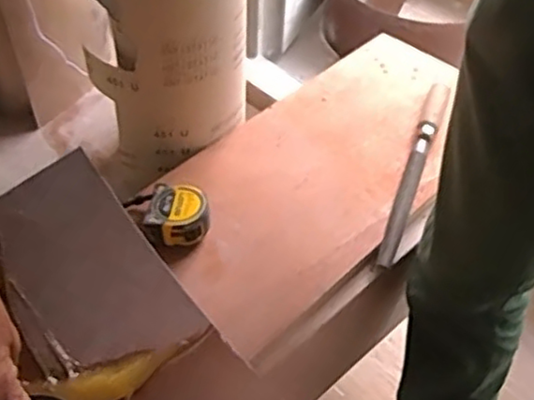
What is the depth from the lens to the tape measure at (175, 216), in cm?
72.1
